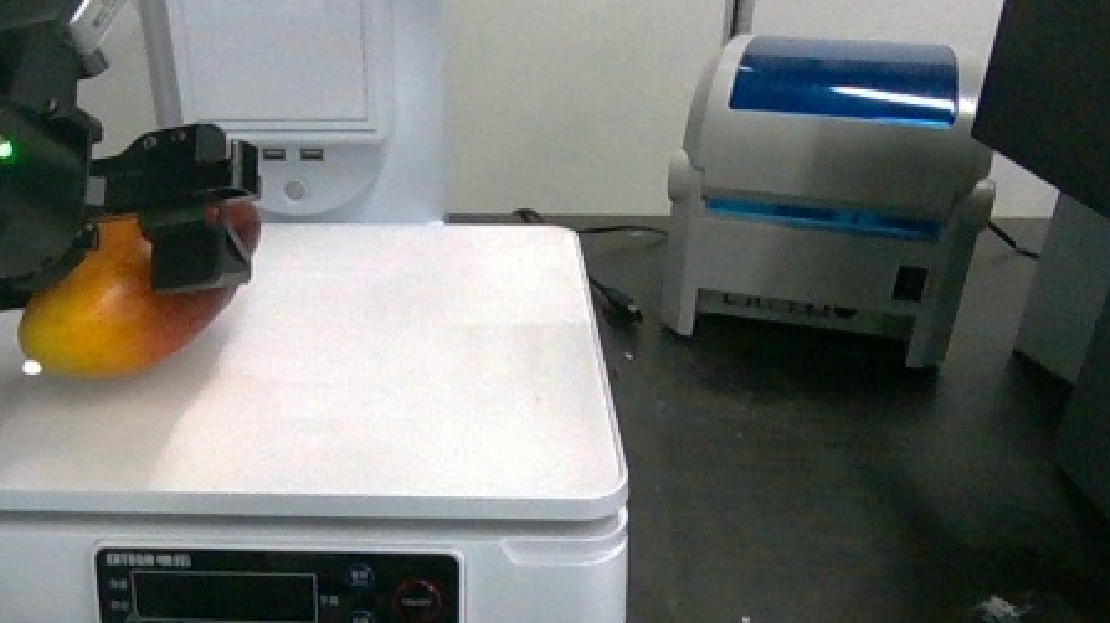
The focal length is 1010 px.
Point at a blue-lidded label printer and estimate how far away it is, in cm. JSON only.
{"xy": [828, 187], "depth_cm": 58.5}
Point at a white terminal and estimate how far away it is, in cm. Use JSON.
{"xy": [281, 35], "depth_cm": 57.8}
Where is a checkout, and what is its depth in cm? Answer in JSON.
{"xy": [805, 532], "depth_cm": 48.3}
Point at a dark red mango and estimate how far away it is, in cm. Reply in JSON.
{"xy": [110, 323], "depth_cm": 37.9}
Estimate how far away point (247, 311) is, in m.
0.492
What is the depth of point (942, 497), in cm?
50.8
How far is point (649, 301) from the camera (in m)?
0.710
